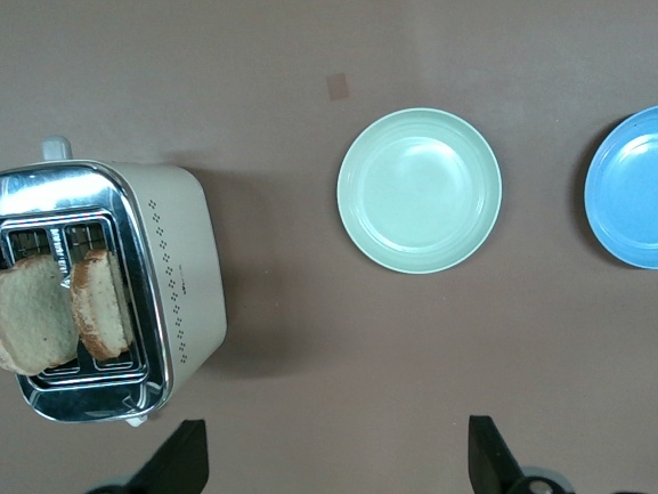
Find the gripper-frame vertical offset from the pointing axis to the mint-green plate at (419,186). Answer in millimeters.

Up: 119 millimeters

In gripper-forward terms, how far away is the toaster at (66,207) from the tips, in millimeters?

232 millimeters

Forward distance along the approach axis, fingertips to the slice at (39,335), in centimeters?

23.3 centimeters

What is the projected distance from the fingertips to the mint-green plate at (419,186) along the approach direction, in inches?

15.6 inches

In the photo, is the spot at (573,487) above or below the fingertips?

Below

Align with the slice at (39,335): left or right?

Left

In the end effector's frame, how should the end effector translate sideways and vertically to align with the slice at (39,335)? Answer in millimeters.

Left: 291 millimeters; down: 27 millimeters

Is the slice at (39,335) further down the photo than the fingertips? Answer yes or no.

No

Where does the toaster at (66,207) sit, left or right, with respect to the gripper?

Left

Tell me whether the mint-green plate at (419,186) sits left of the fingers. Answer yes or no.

No

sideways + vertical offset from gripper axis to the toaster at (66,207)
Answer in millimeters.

Left: 257 millimeters; up: 89 millimeters

